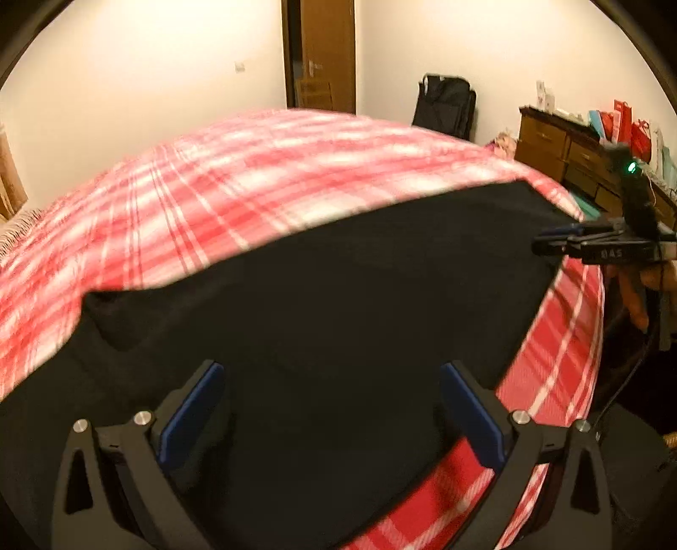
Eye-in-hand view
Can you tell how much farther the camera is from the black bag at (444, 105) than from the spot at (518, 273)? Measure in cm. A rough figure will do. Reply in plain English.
By about 139 cm.
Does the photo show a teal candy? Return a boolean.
False
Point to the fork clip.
The camera can't see the fork clip from here.
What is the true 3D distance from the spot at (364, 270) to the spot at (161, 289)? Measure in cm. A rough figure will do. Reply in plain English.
About 16 cm, straight-line.
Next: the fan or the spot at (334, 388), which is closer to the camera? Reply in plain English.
I'd need a view that shows the fan, and this one doesn't.
